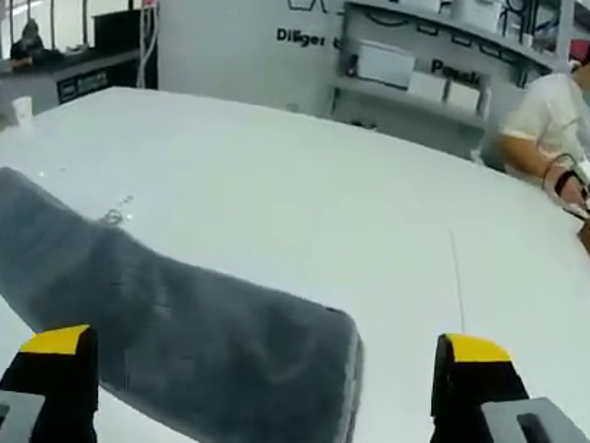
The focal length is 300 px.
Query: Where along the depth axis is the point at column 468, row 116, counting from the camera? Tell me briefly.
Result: Roughly 5.3 feet.
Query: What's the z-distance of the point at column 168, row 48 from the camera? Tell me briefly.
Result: 7.7 feet, roughly.
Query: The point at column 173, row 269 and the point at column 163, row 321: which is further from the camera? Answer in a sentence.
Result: The point at column 173, row 269, it's more distant.
